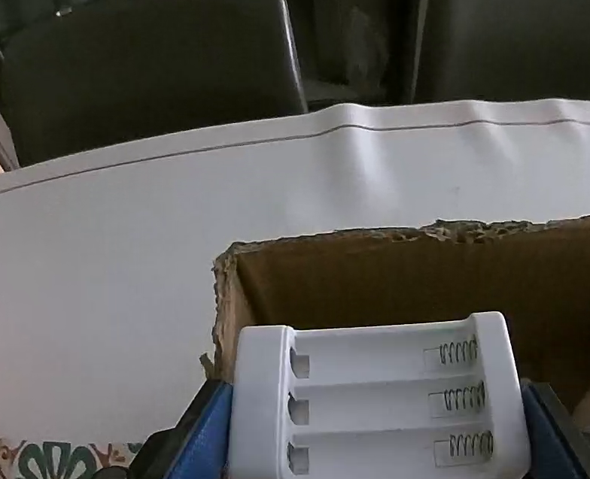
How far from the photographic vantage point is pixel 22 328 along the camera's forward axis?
0.339 m

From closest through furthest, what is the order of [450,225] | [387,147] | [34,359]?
[450,225] < [34,359] < [387,147]

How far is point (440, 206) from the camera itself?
1.166 ft

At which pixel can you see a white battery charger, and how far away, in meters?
[378,404], 0.113 meters

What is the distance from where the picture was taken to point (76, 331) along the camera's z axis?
33.0cm

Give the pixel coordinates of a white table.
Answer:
[118,239]

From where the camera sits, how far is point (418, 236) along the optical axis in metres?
0.154

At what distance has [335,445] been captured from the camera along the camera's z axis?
108 millimetres

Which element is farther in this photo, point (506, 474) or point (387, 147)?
point (387, 147)

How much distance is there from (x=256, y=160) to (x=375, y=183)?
109 mm

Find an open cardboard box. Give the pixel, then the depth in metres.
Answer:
[457,247], 0.157 metres

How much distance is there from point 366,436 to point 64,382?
0.924ft

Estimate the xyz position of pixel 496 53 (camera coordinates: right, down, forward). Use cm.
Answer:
(26.1, -25.8, 54.9)

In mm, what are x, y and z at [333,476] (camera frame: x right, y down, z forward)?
(8, 58, 103)

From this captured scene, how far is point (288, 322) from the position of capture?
0.654 ft

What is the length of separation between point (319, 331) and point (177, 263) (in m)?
0.247

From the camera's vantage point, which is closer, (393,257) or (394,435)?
(394,435)

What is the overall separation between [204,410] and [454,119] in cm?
38.7

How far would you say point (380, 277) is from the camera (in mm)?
172

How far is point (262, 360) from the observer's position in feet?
0.392
